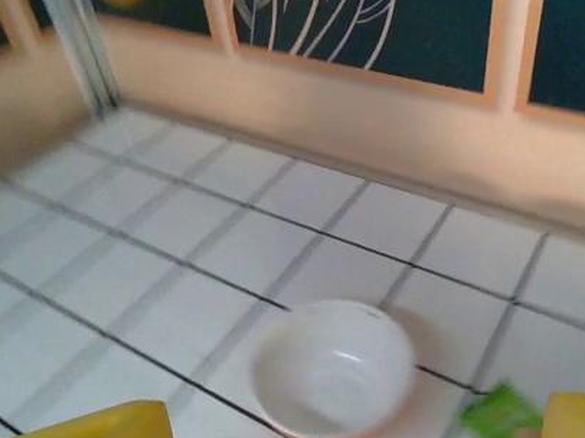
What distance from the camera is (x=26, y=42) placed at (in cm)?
79.2

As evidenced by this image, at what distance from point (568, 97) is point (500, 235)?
14.5 cm

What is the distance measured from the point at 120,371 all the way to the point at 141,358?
0.020 meters

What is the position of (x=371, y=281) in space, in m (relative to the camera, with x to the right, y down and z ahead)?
(0.073, 0.058, 0.525)

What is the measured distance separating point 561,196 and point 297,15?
0.336m

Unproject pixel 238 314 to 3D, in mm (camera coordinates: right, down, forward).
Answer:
(-48, 86, 515)

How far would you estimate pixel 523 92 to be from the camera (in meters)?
0.514

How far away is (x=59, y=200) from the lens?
684 millimetres

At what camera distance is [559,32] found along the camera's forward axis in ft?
1.525

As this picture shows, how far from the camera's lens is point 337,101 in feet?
2.133

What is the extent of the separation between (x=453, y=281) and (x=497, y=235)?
0.258 ft

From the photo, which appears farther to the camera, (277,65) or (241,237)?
(277,65)

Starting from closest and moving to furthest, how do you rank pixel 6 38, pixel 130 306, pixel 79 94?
pixel 130 306 < pixel 6 38 < pixel 79 94

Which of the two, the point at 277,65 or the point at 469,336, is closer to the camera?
the point at 469,336

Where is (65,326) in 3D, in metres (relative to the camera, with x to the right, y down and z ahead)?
(-0.205, 0.097, 0.533)

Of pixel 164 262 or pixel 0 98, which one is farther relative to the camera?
pixel 0 98

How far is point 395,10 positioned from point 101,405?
438mm

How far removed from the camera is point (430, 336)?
469mm

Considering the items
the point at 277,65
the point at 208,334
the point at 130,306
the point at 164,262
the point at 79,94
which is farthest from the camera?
the point at 79,94

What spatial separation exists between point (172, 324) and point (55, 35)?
51.5 cm

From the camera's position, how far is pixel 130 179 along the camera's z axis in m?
0.700

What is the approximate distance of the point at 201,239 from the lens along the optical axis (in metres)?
0.599

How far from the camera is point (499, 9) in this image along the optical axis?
1.588ft
